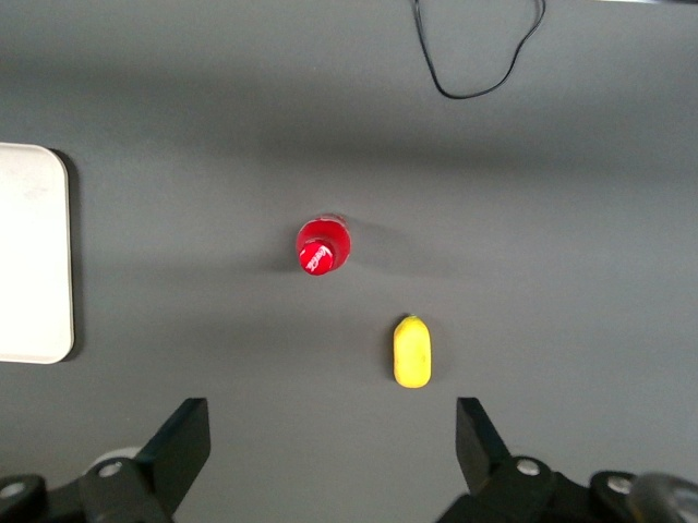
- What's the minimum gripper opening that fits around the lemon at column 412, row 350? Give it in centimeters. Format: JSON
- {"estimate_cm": 4.4}
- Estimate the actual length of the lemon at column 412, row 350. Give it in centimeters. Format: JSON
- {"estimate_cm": 8.6}
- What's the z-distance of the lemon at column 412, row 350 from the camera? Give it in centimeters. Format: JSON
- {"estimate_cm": 48.1}
